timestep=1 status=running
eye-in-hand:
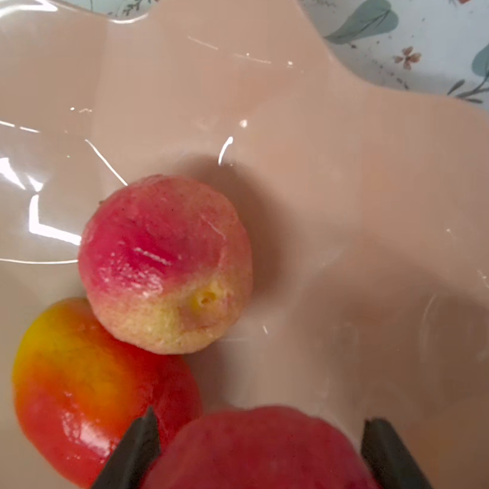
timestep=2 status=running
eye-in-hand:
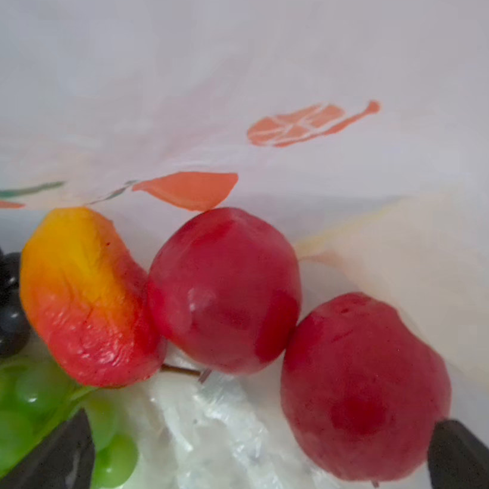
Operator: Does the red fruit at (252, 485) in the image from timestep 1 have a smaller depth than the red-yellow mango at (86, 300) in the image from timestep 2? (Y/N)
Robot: Y
